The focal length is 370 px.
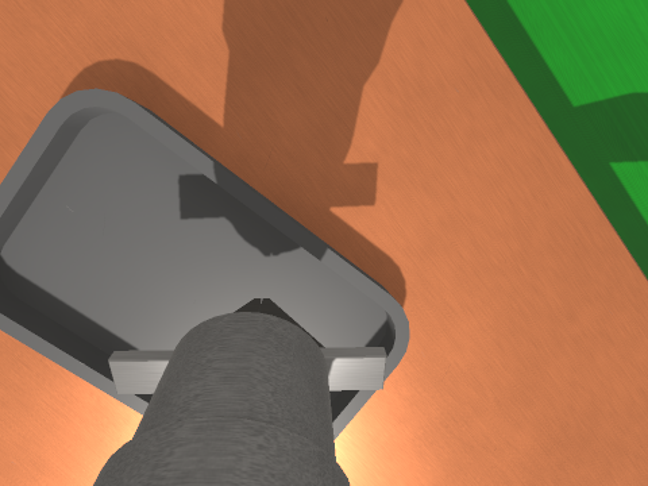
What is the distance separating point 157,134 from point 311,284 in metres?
0.111

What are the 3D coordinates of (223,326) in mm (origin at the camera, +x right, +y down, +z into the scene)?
(-33, 27, 117)

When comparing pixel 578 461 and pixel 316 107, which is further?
pixel 578 461

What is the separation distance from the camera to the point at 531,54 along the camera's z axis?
0.607 meters

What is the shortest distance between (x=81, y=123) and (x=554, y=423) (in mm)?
331

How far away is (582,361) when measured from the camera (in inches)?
9.43

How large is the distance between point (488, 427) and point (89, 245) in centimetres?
26.5

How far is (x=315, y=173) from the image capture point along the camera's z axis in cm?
20.1

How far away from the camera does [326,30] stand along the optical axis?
0.189m

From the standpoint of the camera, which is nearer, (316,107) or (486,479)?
(316,107)

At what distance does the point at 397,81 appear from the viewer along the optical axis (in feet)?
0.647

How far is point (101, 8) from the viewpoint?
0.176m

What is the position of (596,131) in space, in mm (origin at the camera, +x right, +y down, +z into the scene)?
(437, -180, 610)

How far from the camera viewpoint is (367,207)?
0.208 meters

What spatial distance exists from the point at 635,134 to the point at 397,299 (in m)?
0.563

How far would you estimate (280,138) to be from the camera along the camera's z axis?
19.6 centimetres
